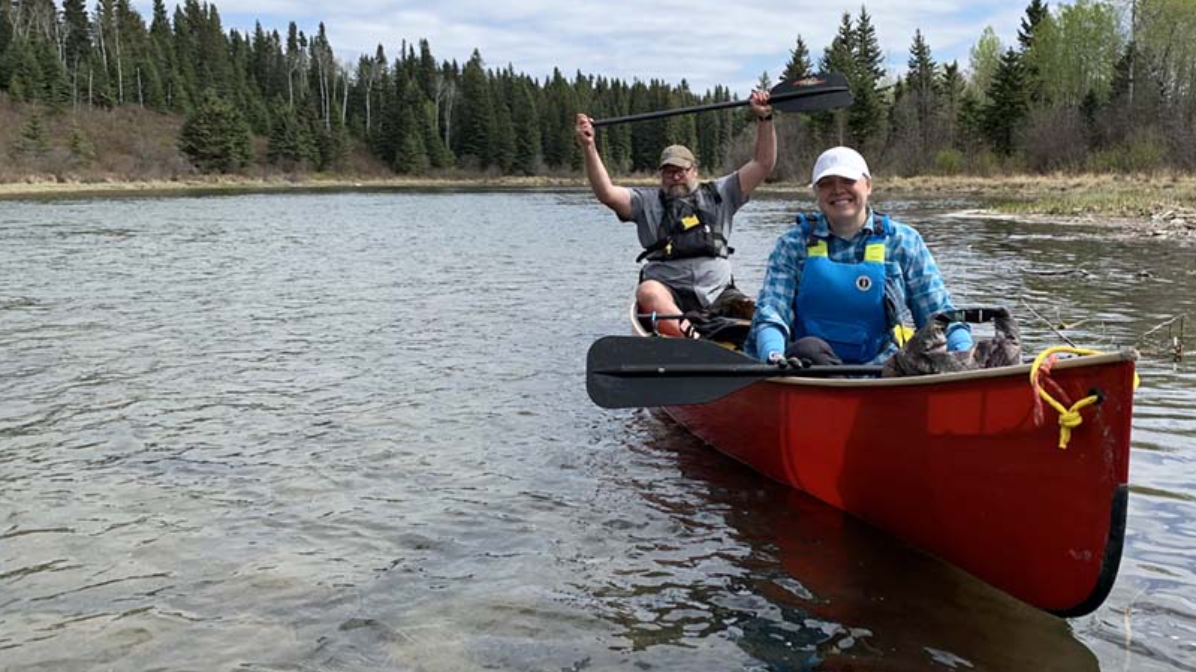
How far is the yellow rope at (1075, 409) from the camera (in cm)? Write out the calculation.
Edge pixels: (1063, 345), (1063, 449)
Real size ~ 34.9 cm
Size in pixels = 449 - 345 = 104 px
Focal length ~ 970 px
Depth = focal length * real size / size in pixels = 970 * 34.9 / 104 = 325.5 cm
